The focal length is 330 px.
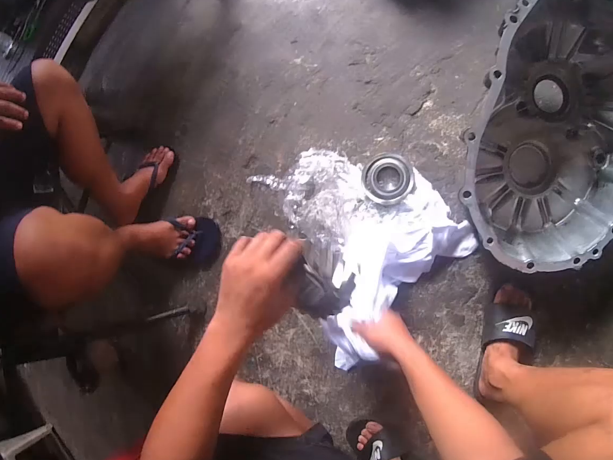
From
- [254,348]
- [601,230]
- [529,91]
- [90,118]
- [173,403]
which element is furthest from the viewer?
[254,348]

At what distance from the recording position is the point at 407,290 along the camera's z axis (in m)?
0.656

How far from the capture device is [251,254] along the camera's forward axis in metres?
0.372

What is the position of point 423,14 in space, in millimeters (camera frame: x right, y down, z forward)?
(281, -546, 660)

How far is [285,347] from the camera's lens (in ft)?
2.407

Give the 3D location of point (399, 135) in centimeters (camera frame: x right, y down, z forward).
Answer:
(19.9, -20.4, 67.2)

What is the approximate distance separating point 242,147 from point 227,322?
521 millimetres

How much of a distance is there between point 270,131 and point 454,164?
0.432 meters

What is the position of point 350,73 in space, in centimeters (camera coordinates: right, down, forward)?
(9.6, -37.0, 70.9)

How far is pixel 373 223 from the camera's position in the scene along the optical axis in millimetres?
660

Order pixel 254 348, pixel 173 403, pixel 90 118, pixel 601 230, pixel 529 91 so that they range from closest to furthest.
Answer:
pixel 173 403 < pixel 601 230 < pixel 529 91 < pixel 90 118 < pixel 254 348

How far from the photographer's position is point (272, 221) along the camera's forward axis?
29.54 inches

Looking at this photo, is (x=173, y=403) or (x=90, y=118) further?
(x=90, y=118)

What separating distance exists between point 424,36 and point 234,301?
2.369 ft

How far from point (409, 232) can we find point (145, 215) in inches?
27.34

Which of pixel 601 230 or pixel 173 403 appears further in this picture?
pixel 601 230

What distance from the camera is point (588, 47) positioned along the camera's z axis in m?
0.372

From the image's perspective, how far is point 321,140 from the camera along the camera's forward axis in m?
0.722

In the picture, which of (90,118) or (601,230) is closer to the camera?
(601,230)

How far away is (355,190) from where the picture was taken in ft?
2.207

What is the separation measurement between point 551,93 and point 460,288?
52.0 cm

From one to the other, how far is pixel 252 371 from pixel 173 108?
746 mm

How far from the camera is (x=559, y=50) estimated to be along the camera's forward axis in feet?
1.383
